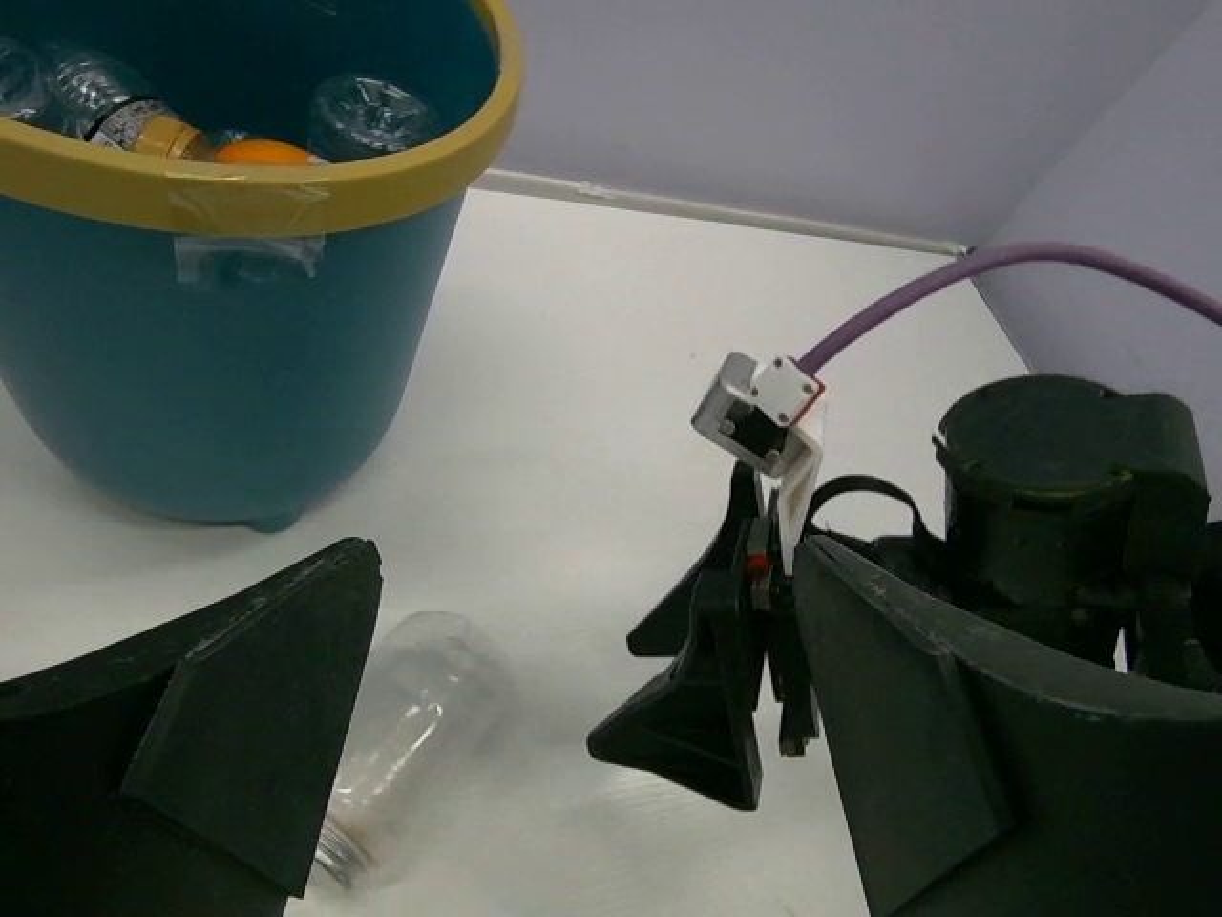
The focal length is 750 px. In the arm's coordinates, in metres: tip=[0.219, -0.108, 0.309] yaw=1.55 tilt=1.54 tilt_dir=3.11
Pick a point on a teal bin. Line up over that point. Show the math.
Teal bin: pixel (214, 323)
Going straight down, the gripper lands at: (409, 838)
Gap right in the picture: about -0.114 m
Gap up in the picture: about 0.125 m
Picture right, in the arm's axes = (cos(yaw), sin(yaw)) = (cos(1.55), sin(1.55)) = (0.021, 1.000)
Picture up, in the arm's axes = (-sin(yaw), cos(yaw)) = (-1.000, 0.021)
Move = gap right * picture right + gap up * picture up = -0.114 * (0.021, 1.000) + 0.125 * (-1.000, 0.021) = (-0.127, -0.111) m
New position = tip + move = (0.219, -0.108) + (-0.127, -0.111) = (0.092, -0.219) m
Distance to move = sqrt((-0.127)^2 + (-0.111)^2) = 0.169 m
Already lined up (within 0.02 m)? 0.169 >= 0.02, so no
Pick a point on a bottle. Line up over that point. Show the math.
Bottle: pixel (363, 119)
Going straight down, the gripper lands at: (409, 838)
Gap right in the picture: about -0.091 m
Gap up in the picture: about 0.264 m
Picture right, in the arm's axes = (cos(yaw), sin(yaw)) = (cos(1.55), sin(1.55)) = (0.021, 1.000)
Picture up, in the arm's axes = (-sin(yaw), cos(yaw)) = (-1.000, 0.021)
Move = gap right * picture right + gap up * picture up = -0.091 * (0.021, 1.000) + 0.264 * (-1.000, 0.021) = (-0.266, -0.085) m
New position = tip + move = (0.219, -0.108) + (-0.266, -0.085) = (-0.047, -0.193) m
Distance to move = sqrt((-0.266)^2 + (-0.085)^2) = 0.279 m
Already lined up (within 0.02 m)? 0.279 >= 0.02, so no
